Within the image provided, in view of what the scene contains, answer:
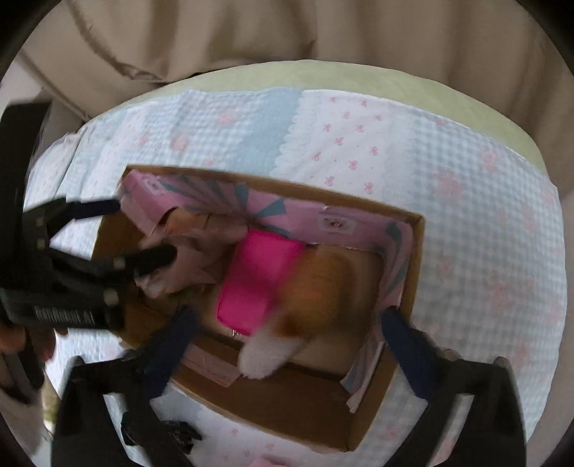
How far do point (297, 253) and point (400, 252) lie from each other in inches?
3.56

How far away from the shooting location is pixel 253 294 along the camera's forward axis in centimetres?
19.4

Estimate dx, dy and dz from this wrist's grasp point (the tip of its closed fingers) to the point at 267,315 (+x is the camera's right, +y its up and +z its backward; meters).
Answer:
(-0.018, -0.024, -0.055)

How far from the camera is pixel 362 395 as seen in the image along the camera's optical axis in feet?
0.379

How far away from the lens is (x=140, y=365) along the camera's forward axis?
2.35 inches

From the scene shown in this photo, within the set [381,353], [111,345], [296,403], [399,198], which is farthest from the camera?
[111,345]

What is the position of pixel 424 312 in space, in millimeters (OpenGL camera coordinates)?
(147, -71, -195)

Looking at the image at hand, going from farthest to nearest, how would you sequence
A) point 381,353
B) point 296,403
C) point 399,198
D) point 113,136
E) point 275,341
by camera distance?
1. point 113,136
2. point 399,198
3. point 275,341
4. point 296,403
5. point 381,353

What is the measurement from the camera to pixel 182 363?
0.505ft

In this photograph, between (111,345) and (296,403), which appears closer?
(296,403)

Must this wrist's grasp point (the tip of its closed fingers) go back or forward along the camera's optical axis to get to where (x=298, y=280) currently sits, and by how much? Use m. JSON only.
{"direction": "forward", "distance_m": 0.059}

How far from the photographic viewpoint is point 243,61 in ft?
1.342

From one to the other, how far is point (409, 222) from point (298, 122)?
23.9 centimetres

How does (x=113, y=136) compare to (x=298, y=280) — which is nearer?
(x=298, y=280)

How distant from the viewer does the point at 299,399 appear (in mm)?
147

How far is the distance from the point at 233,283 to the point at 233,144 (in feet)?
0.710

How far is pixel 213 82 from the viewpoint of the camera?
15.33 inches

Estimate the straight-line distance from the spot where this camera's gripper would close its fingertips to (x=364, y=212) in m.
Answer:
0.079

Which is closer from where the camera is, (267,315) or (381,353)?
(381,353)

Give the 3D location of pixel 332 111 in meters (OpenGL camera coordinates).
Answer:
(0.068, 0.199, -0.282)

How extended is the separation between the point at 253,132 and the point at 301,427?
0.356 meters

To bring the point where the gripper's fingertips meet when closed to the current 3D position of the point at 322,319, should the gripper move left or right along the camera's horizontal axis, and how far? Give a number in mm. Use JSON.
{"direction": "right", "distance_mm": 29}

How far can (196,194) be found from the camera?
0.220 meters

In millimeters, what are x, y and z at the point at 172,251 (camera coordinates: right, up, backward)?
(-78, -4, -137)

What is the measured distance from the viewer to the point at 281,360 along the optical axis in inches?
6.77

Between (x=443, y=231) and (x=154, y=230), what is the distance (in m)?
0.371

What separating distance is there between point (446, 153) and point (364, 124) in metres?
0.127
